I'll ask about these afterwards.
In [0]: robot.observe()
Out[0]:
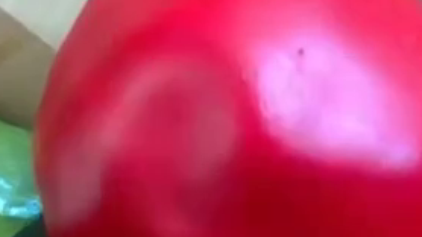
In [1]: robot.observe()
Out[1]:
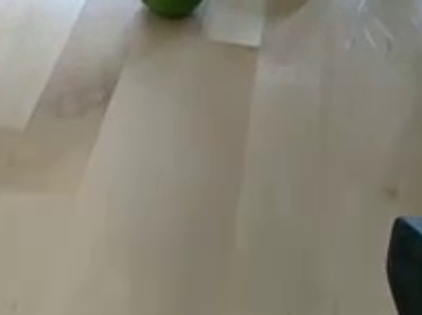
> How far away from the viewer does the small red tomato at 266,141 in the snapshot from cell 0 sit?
5.5 cm
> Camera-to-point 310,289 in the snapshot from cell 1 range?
36.8 cm
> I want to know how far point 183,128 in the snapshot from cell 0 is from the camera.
5.6 cm
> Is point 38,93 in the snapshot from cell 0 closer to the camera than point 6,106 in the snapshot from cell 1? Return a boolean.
True
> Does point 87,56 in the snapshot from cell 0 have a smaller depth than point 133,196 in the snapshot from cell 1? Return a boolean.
True
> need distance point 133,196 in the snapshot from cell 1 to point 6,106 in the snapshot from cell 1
11.2 cm
